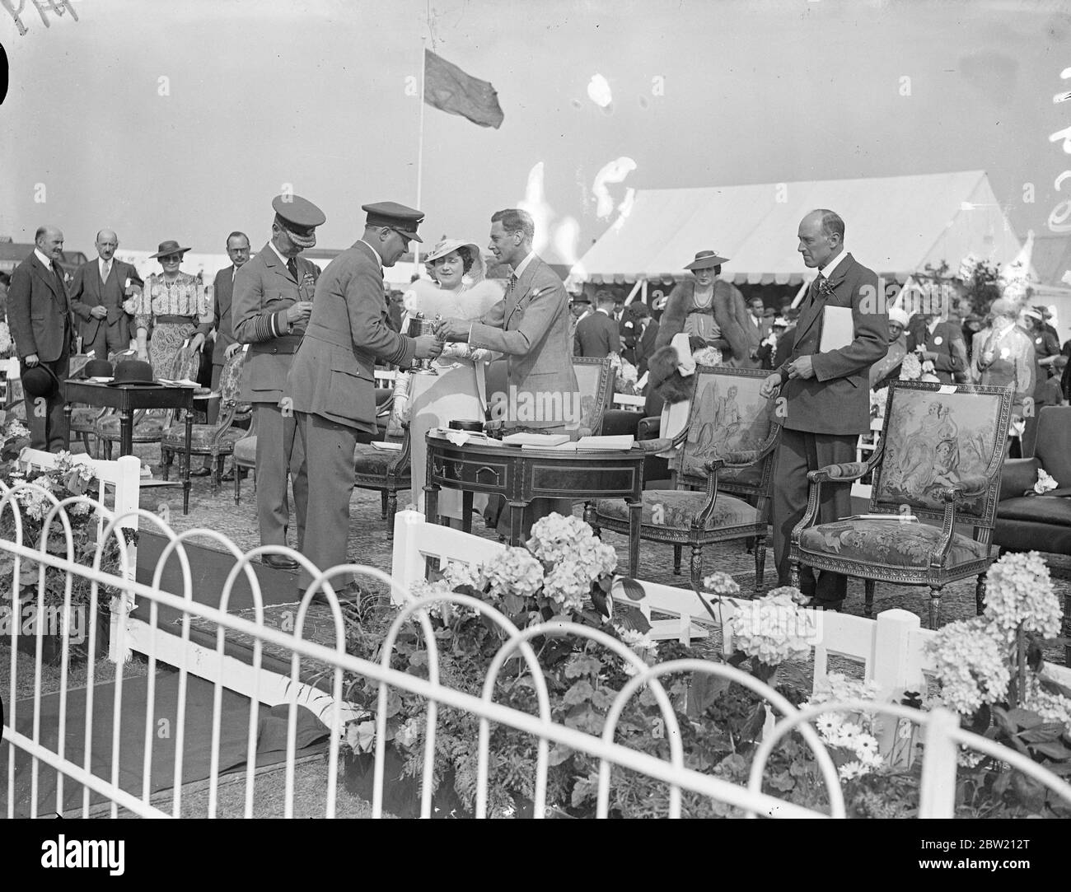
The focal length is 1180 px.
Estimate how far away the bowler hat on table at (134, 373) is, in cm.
725.4
